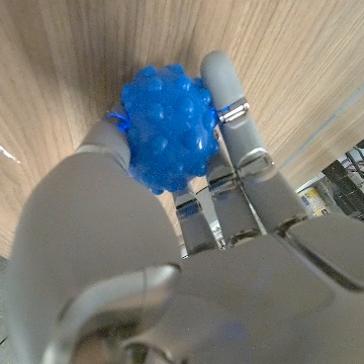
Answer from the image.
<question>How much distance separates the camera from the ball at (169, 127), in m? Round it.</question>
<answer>The depth of the ball at (169, 127) is 0.11 meters.</answer>
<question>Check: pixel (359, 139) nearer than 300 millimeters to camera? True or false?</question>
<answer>False.</answer>
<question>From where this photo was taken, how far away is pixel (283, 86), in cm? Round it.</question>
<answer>The depth of pixel (283, 86) is 23 centimeters.</answer>
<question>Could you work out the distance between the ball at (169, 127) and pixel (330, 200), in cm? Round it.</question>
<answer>The real-world distance between the ball at (169, 127) and pixel (330, 200) is approximately 142 centimeters.</answer>
